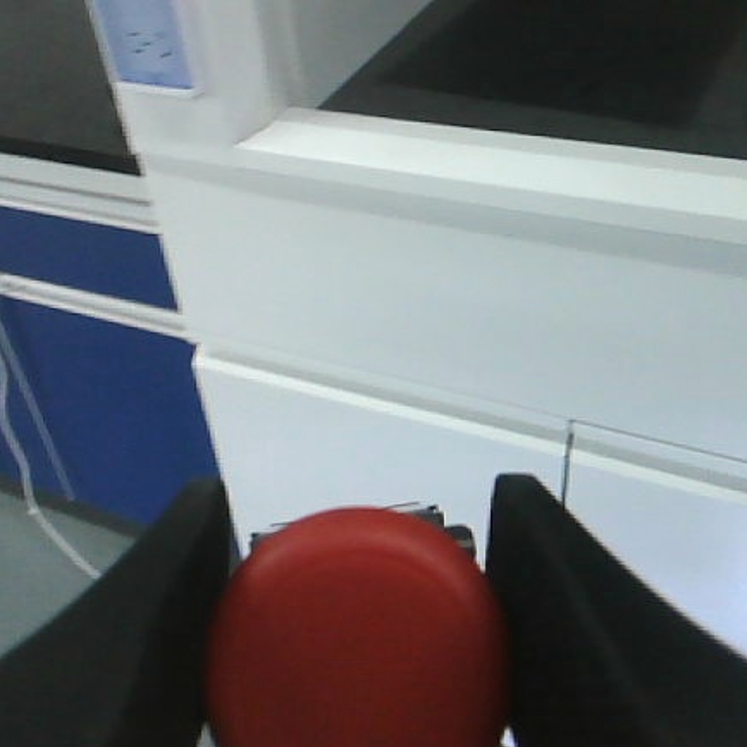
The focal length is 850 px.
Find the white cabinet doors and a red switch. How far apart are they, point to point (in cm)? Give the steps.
White cabinet doors: pixel (401, 444), depth ≈ 78.8 cm
Red switch: pixel (353, 642), depth ≈ 9.1 cm
Difference across the image ≈ 8.9 cm
Depth difference = 78.8 - 9.1 = 69.7 cm
Straight-line distance = √(difference across the image² + depth difference²) = √(8.9² + 69.7²) = 70.3 cm
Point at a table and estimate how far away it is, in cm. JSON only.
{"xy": [574, 178], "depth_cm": 56.3}
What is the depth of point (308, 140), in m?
0.637
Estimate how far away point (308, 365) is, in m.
0.779
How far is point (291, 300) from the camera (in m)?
0.735
